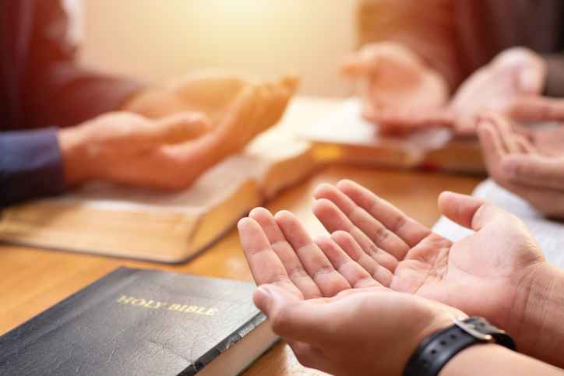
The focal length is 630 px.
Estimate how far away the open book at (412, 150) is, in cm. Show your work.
Opposite edges: (301, 134), (479, 148)
True size ≈ 34.8 cm
Size in the image = √((479 − 301)² + (148 − 134)²) = 179 px
Distance = focal length × true size / size in the image = 630 × 34.8 / 179 = 122.5 cm
